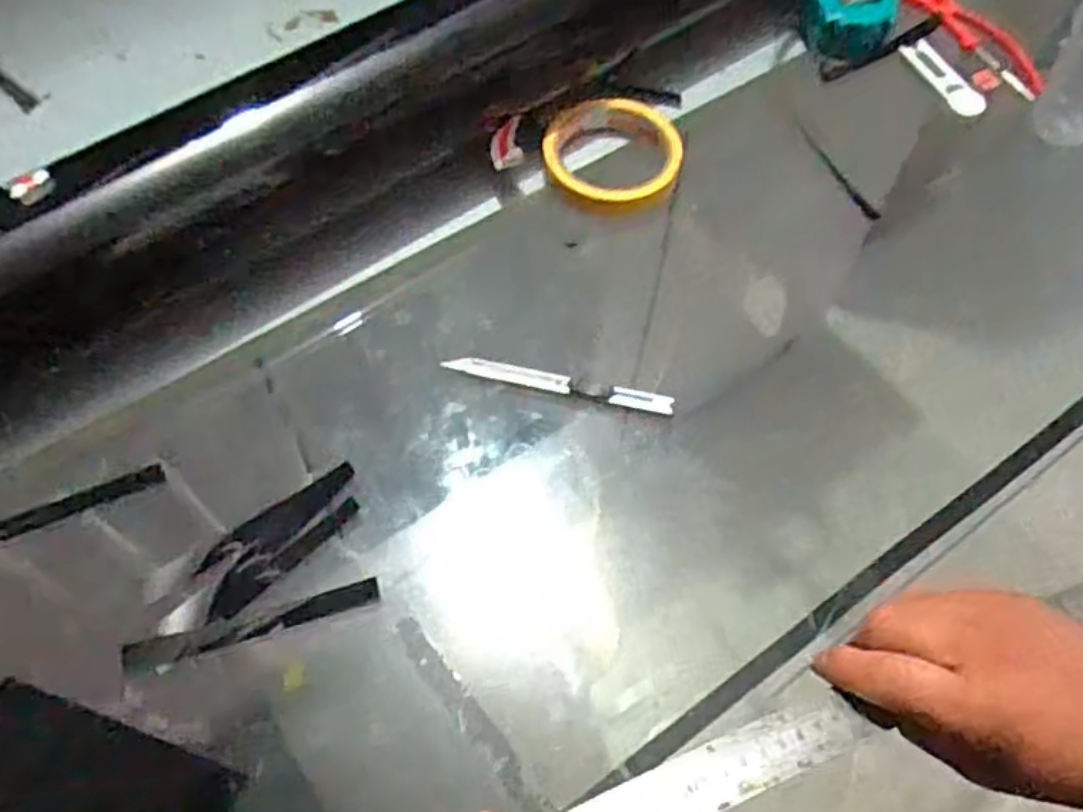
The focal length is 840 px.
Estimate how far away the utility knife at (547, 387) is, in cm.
50.4
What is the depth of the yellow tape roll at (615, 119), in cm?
56.9
